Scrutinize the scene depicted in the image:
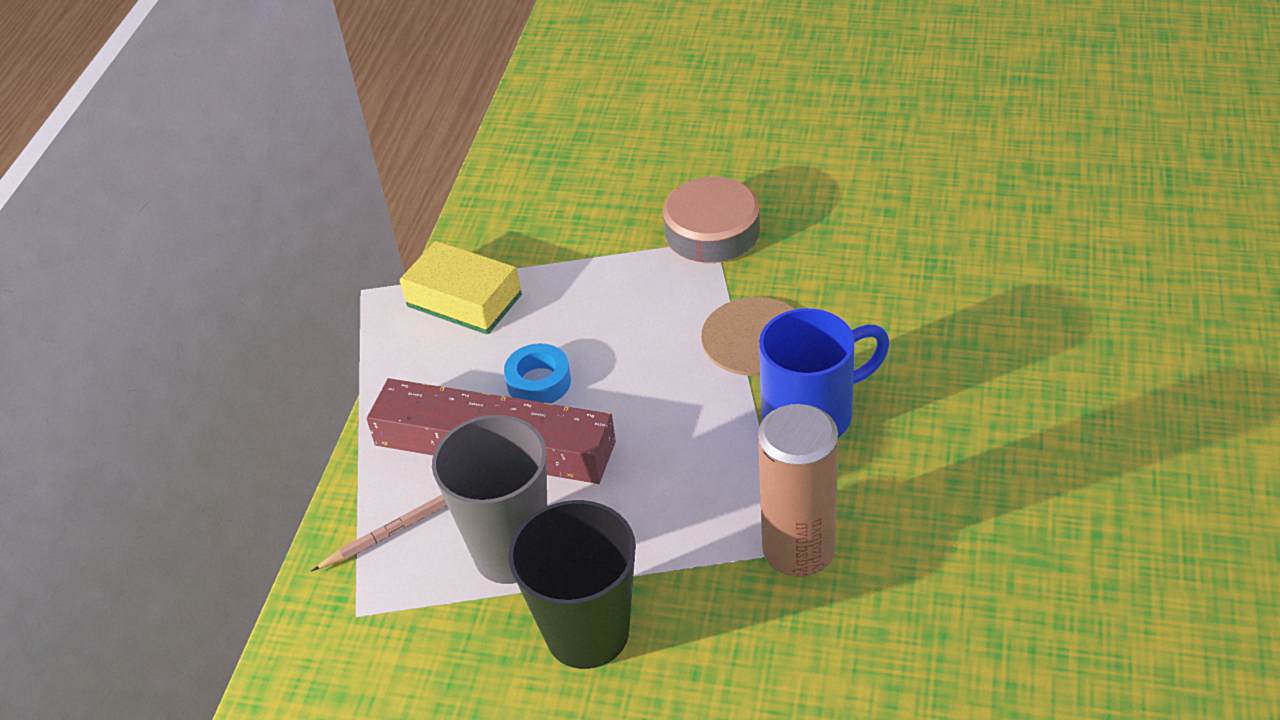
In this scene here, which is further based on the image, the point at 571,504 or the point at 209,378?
the point at 209,378

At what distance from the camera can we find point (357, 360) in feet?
6.75

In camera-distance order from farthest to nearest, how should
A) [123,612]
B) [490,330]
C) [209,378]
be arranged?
[209,378] → [123,612] → [490,330]

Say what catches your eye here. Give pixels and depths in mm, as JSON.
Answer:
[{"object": "pencil", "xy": [384, 532], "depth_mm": 1131}, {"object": "mug", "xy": [813, 352], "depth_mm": 1189}]

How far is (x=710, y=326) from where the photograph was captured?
4.139 ft

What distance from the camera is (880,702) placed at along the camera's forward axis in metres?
1.01

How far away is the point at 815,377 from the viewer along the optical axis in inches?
43.76

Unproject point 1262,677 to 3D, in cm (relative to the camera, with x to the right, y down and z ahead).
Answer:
(41.3, 21.1, 99.9)

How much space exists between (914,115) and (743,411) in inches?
16.21

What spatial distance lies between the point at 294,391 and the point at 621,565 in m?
0.94

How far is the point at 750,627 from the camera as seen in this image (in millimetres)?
1058

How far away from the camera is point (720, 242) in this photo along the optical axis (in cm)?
129.9

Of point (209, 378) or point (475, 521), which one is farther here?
point (209, 378)

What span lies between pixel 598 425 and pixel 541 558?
148 millimetres

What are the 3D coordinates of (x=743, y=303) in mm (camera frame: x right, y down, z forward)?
(88, -48, 1278)

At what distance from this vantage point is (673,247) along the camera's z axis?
4.352 feet

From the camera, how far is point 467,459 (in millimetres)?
1080

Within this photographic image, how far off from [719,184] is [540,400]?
273 mm
